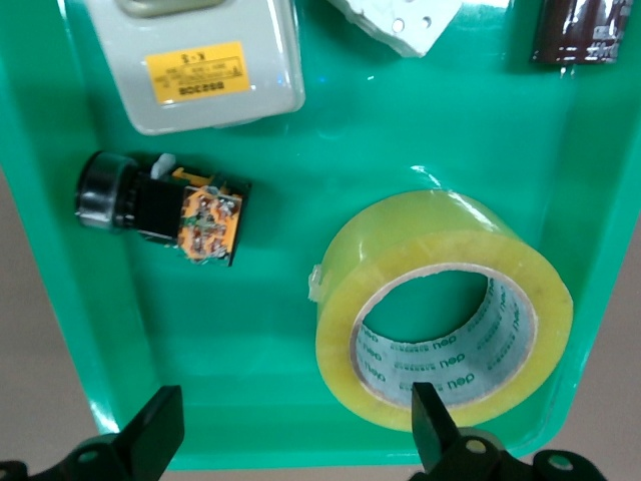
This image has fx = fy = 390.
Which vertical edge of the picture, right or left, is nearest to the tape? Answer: Right.
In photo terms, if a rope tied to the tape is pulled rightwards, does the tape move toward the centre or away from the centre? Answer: Away from the centre.
